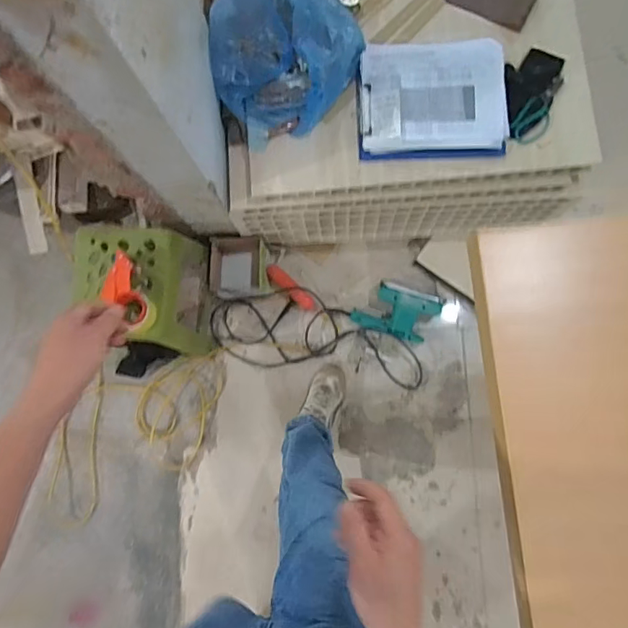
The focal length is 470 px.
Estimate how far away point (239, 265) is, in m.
1.244
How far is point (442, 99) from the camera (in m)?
1.000
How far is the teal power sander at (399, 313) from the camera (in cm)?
128.8
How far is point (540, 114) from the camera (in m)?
1.009
